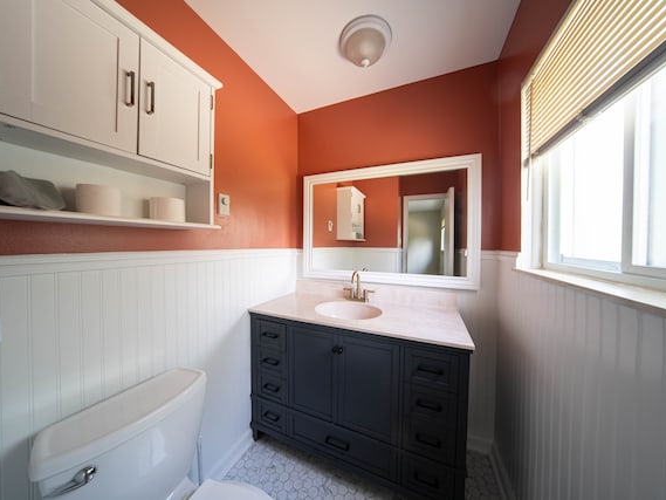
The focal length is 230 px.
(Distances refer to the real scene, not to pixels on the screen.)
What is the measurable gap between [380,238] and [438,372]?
0.99 metres

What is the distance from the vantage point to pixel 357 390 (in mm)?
1221

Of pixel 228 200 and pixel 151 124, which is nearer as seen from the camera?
pixel 151 124

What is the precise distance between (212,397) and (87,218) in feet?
3.62

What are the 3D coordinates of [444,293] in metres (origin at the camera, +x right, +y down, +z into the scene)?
(0.75, 0.29, 1.56)

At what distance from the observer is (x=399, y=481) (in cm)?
112

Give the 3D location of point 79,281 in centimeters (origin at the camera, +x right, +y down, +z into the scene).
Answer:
(-90, 11, 83)

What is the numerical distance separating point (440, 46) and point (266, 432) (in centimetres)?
261

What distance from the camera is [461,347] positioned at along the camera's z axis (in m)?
1.02

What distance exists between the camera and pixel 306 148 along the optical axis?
2034 millimetres

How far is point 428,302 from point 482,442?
913 mm

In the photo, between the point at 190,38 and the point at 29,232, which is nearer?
the point at 29,232

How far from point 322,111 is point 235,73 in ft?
2.40

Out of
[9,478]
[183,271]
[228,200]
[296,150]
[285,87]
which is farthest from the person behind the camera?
[296,150]

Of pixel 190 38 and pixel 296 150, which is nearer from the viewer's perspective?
pixel 190 38

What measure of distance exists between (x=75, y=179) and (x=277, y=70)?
1.35 meters

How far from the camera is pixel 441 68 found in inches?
60.8

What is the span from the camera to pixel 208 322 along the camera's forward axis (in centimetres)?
129

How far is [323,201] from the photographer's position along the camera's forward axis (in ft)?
6.58

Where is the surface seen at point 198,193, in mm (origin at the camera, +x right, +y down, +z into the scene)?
(-664, -278, 1155)

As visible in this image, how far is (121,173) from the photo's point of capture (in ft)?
3.11

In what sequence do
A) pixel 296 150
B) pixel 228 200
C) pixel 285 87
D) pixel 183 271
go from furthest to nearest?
pixel 296 150, pixel 285 87, pixel 228 200, pixel 183 271

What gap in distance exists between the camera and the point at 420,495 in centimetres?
108
